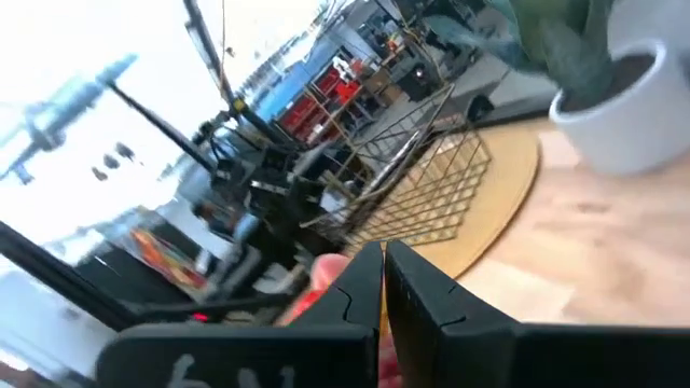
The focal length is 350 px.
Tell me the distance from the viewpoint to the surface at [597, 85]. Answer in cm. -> It's 30.0 centimetres away.
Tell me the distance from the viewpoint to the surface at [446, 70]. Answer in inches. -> Estimated at 203.5 inches.
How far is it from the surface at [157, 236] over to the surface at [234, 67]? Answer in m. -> Roughly 2.457 metres.
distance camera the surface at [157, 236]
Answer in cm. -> Close to 434.0 centimetres.
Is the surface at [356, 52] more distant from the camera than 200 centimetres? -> yep
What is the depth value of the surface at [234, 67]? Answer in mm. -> The surface at [234, 67] sits about 4755 millimetres away.
